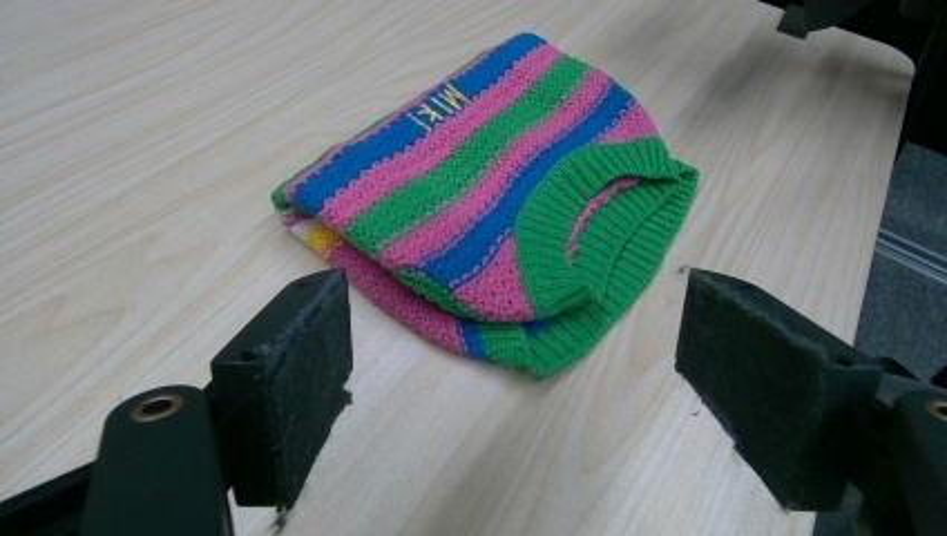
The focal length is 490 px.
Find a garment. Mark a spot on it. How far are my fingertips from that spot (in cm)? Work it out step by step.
Where the fingertips would meet: at (514, 300), depth ≈ 11.4 cm
Garment: at (494, 211), depth ≈ 20.3 cm
Ahead = object depth − fingertip depth = 20.3 − 11.4 = 8.9 cm
Right of the fingertips ≈ -0.1 cm
Down from the fingertips ≈ -3.1 cm
Straight-line distance = √(ahead² + right² + down²) = √(8.9² + (-0.1)² + (-3.1)²) = 9.4 cm
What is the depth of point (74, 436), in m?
0.15
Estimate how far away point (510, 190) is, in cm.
21.3
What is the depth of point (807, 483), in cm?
7.0
